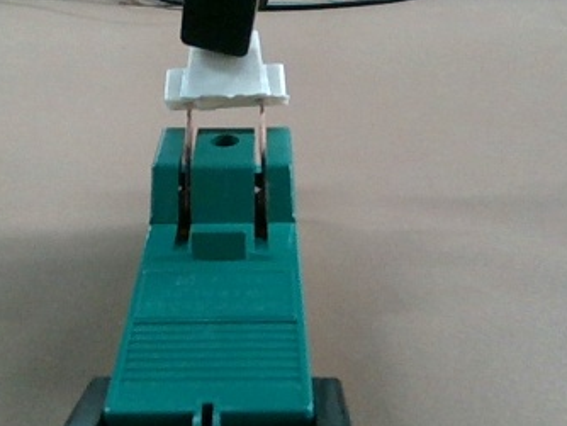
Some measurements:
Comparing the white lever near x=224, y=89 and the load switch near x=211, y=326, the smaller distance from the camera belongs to the load switch.
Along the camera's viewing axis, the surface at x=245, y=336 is 151 millimetres out.
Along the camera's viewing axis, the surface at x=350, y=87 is 369 millimetres out.
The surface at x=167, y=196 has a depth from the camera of 187 millimetres.
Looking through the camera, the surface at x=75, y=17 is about 505 millimetres away.
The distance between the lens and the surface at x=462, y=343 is 192 millimetres.
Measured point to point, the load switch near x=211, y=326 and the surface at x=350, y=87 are 243 millimetres apart.
